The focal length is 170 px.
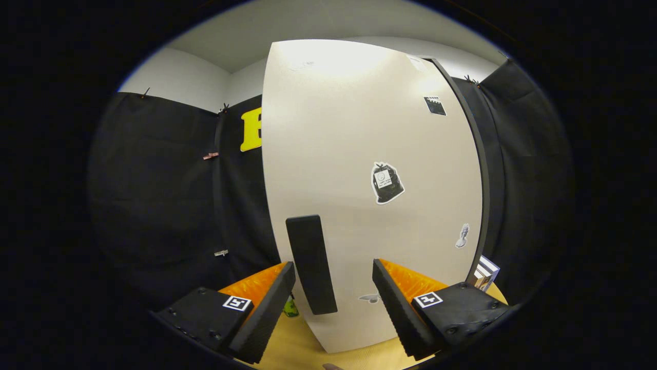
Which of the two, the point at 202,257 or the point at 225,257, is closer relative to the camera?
the point at 202,257

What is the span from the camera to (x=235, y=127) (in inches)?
34.57

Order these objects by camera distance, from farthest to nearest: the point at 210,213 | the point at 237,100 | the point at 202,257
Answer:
the point at 237,100, the point at 210,213, the point at 202,257

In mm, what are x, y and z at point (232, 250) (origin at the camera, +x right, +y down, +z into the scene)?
(-612, 406, 837)

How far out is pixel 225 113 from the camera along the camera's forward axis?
2.966 feet

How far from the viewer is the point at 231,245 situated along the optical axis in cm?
83.8

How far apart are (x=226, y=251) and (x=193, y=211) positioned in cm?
33.4

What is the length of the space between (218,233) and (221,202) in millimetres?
214

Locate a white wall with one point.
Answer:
[174, 77]

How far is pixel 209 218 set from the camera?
0.771 m

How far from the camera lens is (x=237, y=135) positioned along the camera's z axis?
87.2 centimetres

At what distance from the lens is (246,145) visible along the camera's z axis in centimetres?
86.0

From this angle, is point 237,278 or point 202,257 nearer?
point 202,257

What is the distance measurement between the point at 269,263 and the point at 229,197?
1.642 ft

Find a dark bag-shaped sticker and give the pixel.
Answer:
(386, 182)

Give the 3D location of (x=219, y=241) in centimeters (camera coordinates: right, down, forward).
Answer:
(-66.9, 33.6, 79.6)

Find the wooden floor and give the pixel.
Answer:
(297, 344)

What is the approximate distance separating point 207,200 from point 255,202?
12.51 inches

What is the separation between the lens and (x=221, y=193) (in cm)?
84.6

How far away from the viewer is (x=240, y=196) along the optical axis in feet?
2.811
